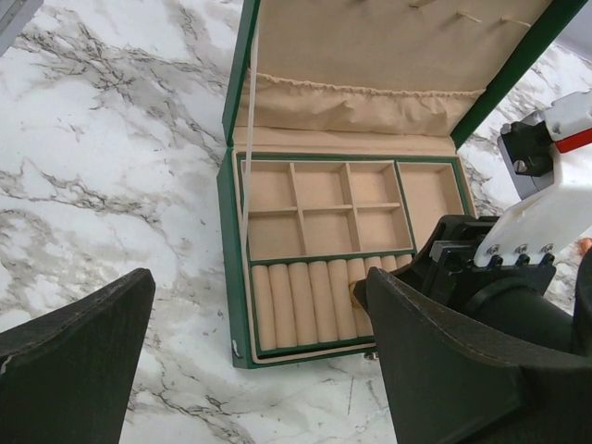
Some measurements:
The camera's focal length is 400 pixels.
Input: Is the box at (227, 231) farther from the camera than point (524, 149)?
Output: Yep
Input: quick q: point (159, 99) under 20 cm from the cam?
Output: Nope
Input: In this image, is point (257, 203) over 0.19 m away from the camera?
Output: Yep
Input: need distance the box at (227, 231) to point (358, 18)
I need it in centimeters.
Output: 18.7 cm
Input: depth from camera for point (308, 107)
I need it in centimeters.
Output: 32.0 cm
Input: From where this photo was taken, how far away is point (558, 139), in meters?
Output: 0.172 m
